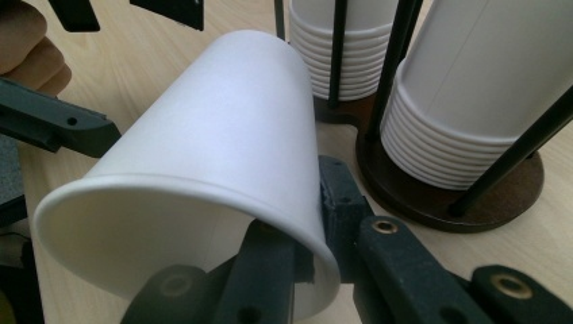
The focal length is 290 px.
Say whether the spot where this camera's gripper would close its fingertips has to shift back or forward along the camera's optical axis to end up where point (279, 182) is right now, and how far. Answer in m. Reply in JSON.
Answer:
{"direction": "back", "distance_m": 0.053}

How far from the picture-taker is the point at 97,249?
7.6 cm

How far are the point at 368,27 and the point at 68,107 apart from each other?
0.150 metres

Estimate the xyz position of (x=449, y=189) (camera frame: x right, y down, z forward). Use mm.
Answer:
(92, 16, 164)

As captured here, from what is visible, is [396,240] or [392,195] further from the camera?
[392,195]

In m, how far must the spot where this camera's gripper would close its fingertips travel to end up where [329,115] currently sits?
0.106

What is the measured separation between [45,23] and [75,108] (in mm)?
99

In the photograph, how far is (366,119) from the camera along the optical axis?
19.9 cm

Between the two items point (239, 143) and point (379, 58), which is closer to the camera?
point (239, 143)

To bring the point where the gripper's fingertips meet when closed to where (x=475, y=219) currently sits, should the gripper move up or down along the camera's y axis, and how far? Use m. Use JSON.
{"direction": "down", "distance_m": 0.024}

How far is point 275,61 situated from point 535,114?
11.2 centimetres

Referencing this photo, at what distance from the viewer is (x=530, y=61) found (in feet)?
0.338

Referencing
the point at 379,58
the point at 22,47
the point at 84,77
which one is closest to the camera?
the point at 22,47

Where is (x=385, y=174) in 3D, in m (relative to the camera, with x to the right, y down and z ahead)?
(0.059, 0.008, 0.174)

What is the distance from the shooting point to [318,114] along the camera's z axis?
21.0 centimetres

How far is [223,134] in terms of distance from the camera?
0.194 feet

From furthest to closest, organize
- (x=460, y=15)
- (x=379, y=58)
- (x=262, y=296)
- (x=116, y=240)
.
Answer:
1. (x=379, y=58)
2. (x=460, y=15)
3. (x=116, y=240)
4. (x=262, y=296)

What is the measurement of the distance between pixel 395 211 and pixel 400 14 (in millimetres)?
104

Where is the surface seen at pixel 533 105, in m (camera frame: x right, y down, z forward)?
(0.099, -0.022, 0.117)

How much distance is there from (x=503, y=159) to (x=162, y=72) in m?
0.253

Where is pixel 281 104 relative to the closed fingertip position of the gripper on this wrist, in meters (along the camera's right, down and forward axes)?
(-0.010, -0.022, -0.035)

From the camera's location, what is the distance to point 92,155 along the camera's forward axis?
0.105 meters

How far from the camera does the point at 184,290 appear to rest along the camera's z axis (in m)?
0.047

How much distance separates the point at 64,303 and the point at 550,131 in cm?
22.9

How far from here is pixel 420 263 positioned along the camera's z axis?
5.3 centimetres

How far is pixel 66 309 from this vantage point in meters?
0.148

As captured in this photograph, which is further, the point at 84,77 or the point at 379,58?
the point at 84,77
